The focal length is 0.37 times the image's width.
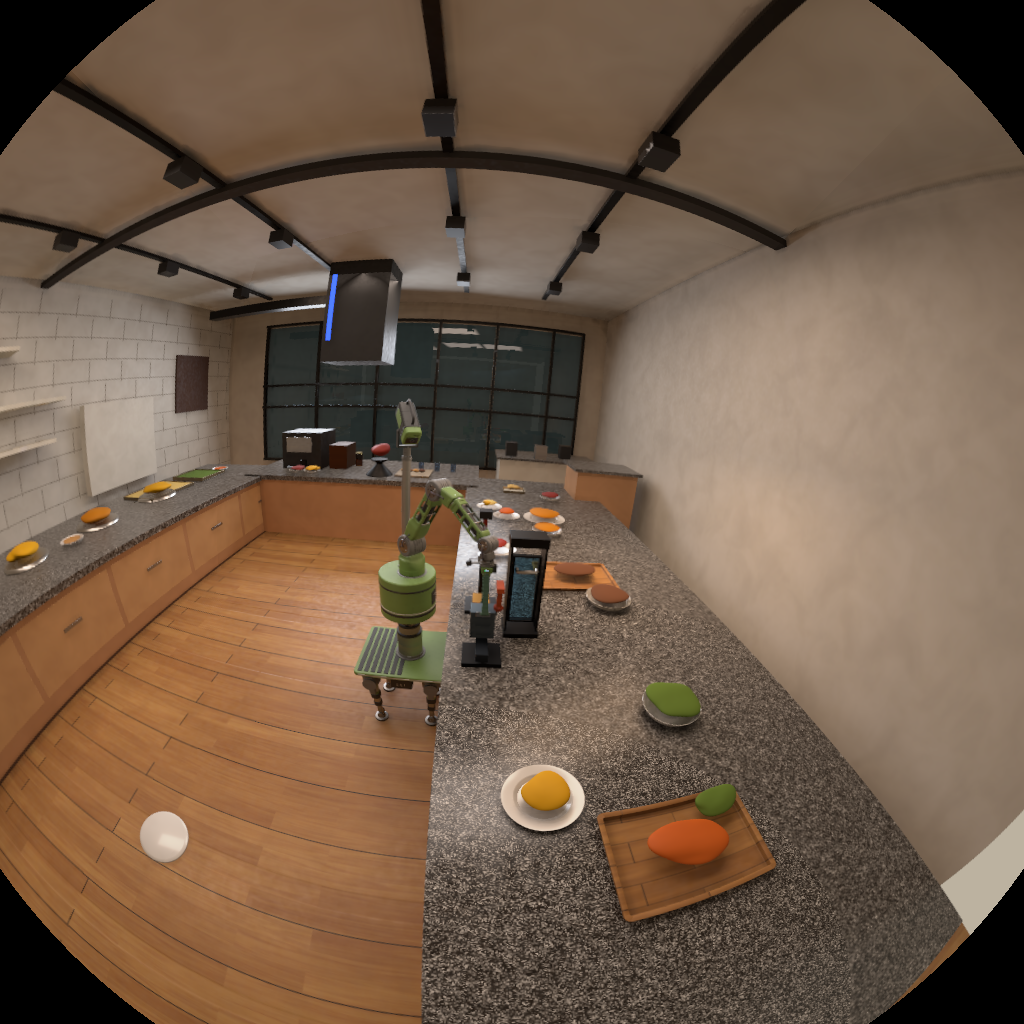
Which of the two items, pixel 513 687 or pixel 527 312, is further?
pixel 527 312

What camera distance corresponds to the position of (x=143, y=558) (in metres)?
2.40

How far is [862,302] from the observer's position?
56.70 inches

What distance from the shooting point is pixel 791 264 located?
2027 millimetres

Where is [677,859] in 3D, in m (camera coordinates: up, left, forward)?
(-1.003, -0.478, 0.677)

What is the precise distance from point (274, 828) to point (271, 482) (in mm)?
4732

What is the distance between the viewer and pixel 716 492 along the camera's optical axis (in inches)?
134.65

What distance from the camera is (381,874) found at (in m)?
1.17

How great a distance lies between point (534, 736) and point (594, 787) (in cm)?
32.0

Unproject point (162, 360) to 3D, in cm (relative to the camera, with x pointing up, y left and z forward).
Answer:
(265.0, 611.4, 416.1)

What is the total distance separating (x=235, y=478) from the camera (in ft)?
14.72

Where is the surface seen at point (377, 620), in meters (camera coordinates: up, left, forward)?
(-1.057, 1.310, 3.404)

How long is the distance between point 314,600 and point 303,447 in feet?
8.81

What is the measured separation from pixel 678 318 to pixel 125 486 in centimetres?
861.2

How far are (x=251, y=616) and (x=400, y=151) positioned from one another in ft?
13.99

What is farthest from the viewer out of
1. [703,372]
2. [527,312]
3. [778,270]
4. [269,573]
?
[527,312]

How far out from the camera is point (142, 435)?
3903 mm

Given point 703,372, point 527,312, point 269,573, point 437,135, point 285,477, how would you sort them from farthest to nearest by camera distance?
point 527,312, point 285,477, point 269,573, point 703,372, point 437,135

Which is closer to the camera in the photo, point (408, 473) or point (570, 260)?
point (408, 473)

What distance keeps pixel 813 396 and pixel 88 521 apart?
6.70 meters

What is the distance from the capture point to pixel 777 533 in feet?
8.22

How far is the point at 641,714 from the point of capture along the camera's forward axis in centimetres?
139.8

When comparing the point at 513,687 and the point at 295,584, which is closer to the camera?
the point at 513,687
